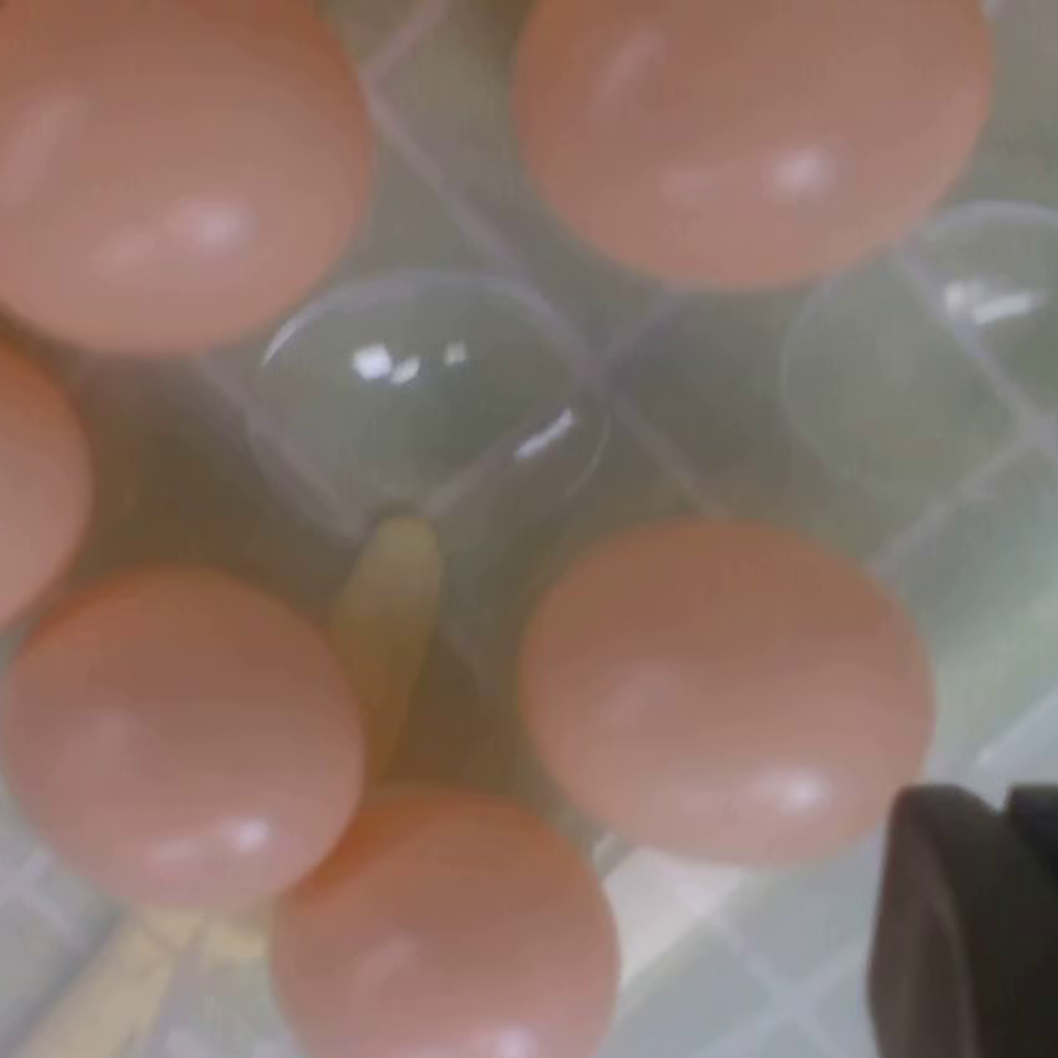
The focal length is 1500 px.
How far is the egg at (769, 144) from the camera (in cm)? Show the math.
True size ~ 5.2 cm
Opposite edges: (521, 144), (972, 144)
Apparent size = 972 - 521 = 451 px
Distance = focal length * true size / apparent size = 1500 * 5.2 / 451 = 17.3 cm
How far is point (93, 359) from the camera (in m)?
0.218
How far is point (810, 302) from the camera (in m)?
0.210
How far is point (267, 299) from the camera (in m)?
0.185
